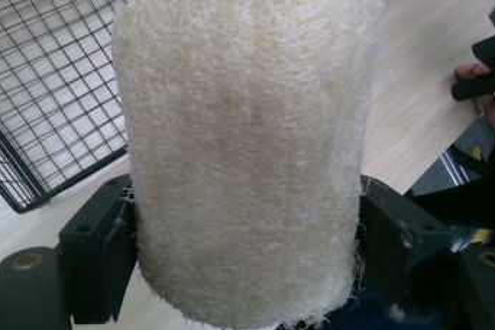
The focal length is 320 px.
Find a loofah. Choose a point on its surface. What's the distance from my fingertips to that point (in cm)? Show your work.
Where the fingertips would meet: at (236, 194), depth: about 11.4 cm
Loofah: at (245, 71), depth: about 5.7 cm
Ahead = object depth - fingertip depth = 5.7 - 11.4 = -5.7 cm
Right of the fingertips: about -0.3 cm
Down from the fingertips: about -2.6 cm
Straight-line distance = sqrt(ahead^2 + right^2 + down^2) = sqrt((-5.7)^2 + (-0.3)^2 + (-2.6)^2) = 6.3 cm
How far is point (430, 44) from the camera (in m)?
0.38
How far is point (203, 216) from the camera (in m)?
0.07
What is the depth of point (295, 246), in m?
0.07
